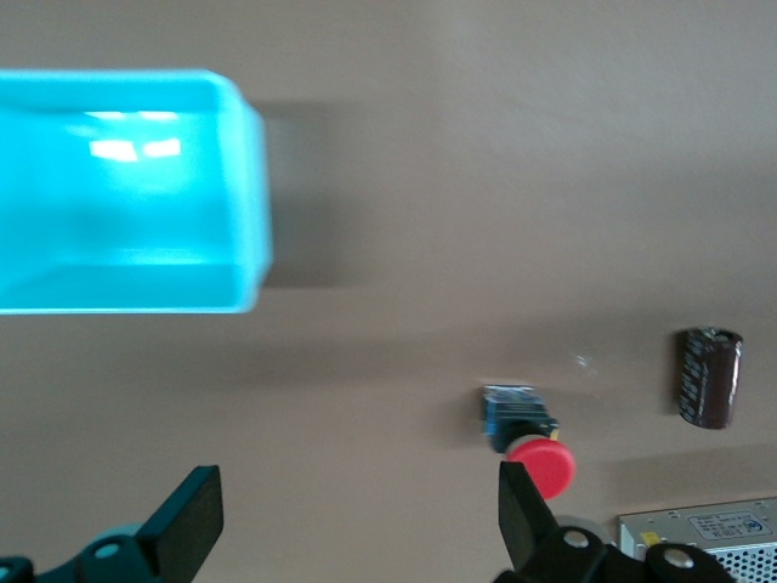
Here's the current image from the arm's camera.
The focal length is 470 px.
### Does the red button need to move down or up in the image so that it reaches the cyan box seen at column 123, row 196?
up

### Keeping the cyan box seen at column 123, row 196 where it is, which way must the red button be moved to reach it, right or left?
left

